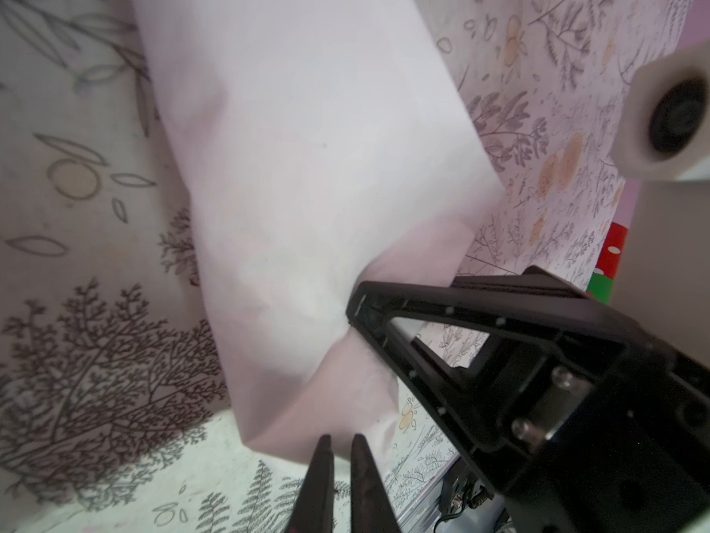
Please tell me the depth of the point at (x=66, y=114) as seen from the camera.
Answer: Its depth is about 5.4 centimeters.
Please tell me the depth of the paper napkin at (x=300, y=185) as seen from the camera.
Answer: Its depth is about 6.8 centimeters.
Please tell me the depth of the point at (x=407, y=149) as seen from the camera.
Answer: Its depth is about 7.8 centimeters.
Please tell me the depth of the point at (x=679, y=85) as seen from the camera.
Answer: Its depth is about 8.5 centimeters.
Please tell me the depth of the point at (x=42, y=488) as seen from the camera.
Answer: Its depth is about 6.7 centimeters.
